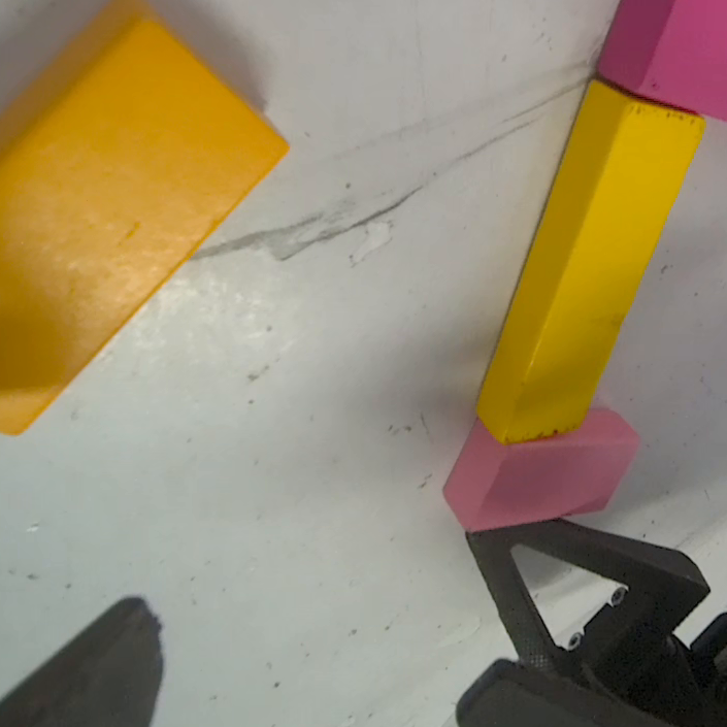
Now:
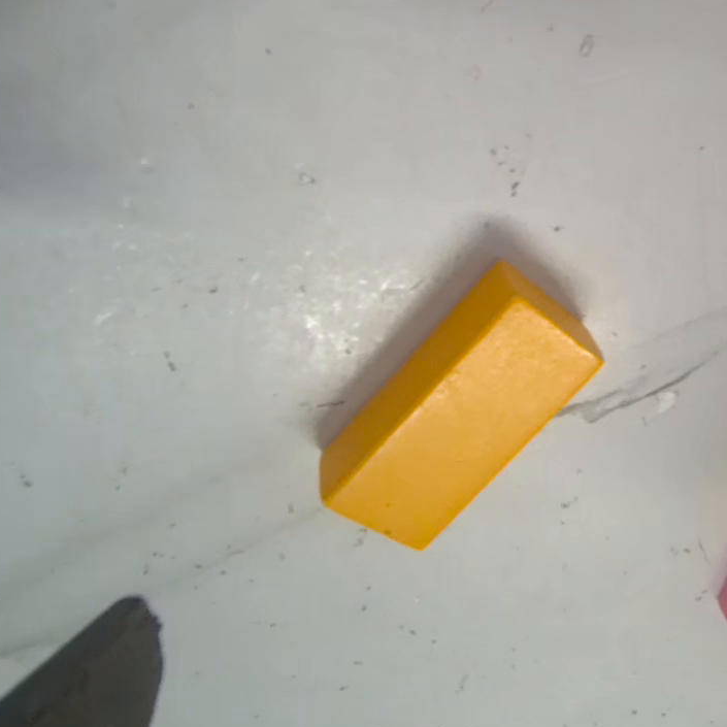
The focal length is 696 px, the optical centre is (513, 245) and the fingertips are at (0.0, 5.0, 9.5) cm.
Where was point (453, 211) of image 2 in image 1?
out of view
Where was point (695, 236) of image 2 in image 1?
[407, 9]
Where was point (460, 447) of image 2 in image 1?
[64, 270]
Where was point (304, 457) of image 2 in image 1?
out of view
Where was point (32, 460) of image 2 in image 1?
out of view
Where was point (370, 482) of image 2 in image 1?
out of view
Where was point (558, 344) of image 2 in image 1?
[219, 111]
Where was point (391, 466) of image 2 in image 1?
out of view
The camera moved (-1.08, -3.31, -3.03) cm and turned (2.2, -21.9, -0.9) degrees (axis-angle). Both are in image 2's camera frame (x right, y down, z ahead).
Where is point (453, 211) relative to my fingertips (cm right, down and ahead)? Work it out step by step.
Match in image 1: out of view, so can't triangulate
Depth ≈ 13.8 cm
Right of the camera = (x - centre x) × depth / focal length = (453 - 513) × 13.8 / 696 = -1.2 cm
Down from the camera = (y - centre y) × depth / focal length = (211 - 245) × 13.8 / 696 = -0.7 cm
From the fingertips = (right, down, depth) - fingertips = (-1.2, -0.7, 13.8) - (0.0, 5.0, 9.5) = (-1.2, -5.7, 4.3) cm
Is that point where the fingertips would close? no
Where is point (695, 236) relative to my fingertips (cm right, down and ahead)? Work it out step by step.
Match in image 1: (407, 9)
Lens distortion: small
With the camera's turn undone = (407, 9) rotated by (-2.2, 21.9, 0.9) degrees = (680, 36)
Disparity in y = 36 - 236 = -200 px
Pixels from centre = 36 - 245 = -209 px
Depth = (focal length × move down - pixels from centre × move ahead) / disparity = (696 × (-3.31) - (-209) × (-3.03)) / (-200) = (-2303.76 - 633.27) / (-200) = -2937.03 / (-200) = 14.7 cm
Right of the camera = (x - centre x) × depth / focal length = (695 - 513) × 14.7 / 696 = 3.8 cm
Down from the camera = (y - centre y) × depth / focal length = (236 - 245) × 14.7 / 696 = -0.2 cm
From the fingertips = (right, down, depth) - fingertips = (3.8, -0.2, 14.7) - (0.0, 5.0, 9.5) = (3.8, -5.2, 5.2) cm
Is that point where the fingertips would close? no
